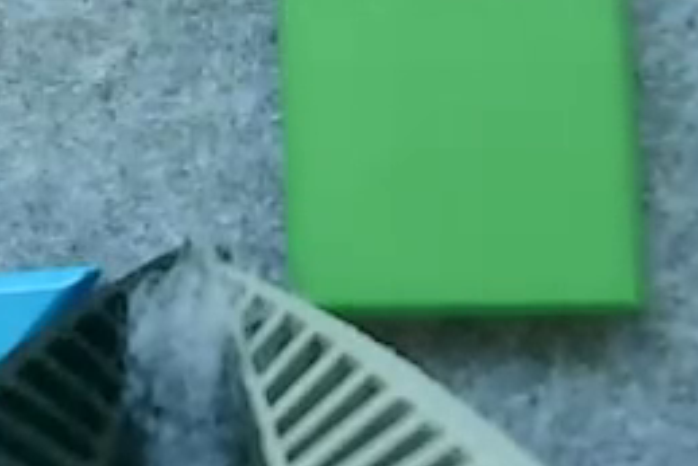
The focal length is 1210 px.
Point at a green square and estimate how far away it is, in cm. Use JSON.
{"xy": [462, 117], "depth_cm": 12.1}
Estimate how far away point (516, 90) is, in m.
0.12
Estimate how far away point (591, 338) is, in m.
0.13
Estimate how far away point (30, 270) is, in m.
0.14
